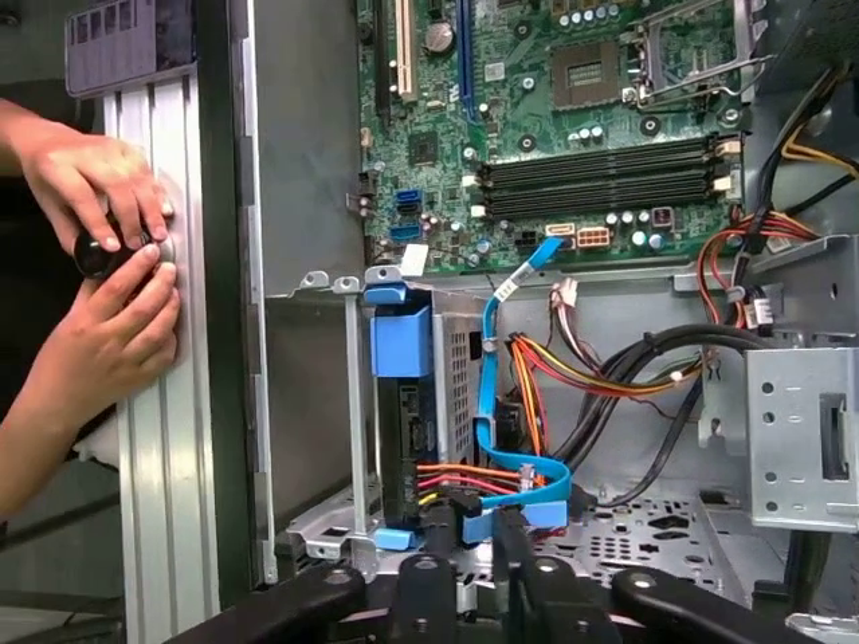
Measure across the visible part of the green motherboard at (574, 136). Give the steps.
Real span ≈ 24.0 cm
Opposite edges: (361, 136), (741, 136)
Span in pixels = 741 − 361 = 380 px
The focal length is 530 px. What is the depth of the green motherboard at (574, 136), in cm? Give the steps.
Depth = focal length × real span ÷ span in pixels = 530 × 24.0 ÷ 380 = 33.5 cm
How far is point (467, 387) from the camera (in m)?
0.27
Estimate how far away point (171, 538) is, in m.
0.47
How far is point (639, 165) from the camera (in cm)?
31.7
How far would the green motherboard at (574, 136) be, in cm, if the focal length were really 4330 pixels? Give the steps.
Depth = focal length × real span ÷ span in pixels = 4330 × 24.0 ÷ 380 = 273.5 cm
